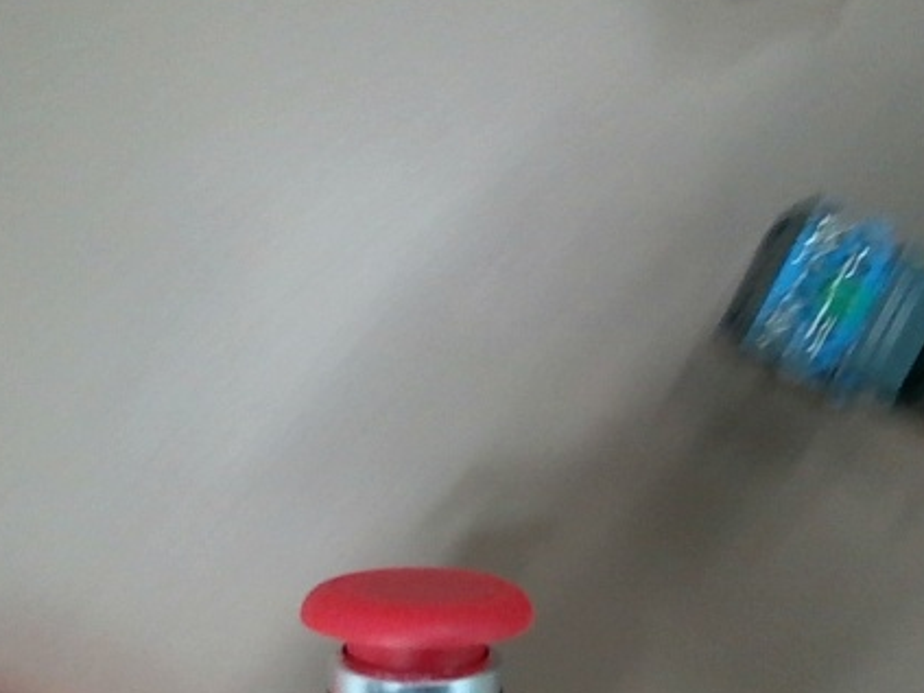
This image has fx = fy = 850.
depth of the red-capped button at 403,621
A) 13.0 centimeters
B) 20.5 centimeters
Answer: A
